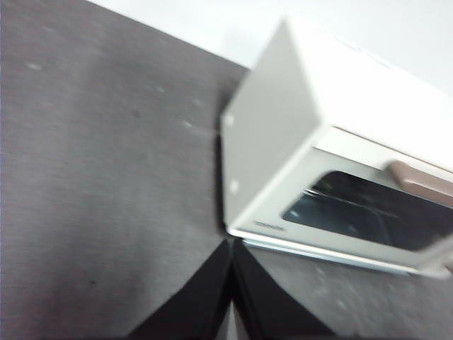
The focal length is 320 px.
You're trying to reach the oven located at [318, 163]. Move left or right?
right
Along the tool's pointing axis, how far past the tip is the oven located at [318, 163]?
16 centimeters
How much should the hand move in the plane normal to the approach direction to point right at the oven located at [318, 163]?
right 8 centimeters, down 2 centimeters
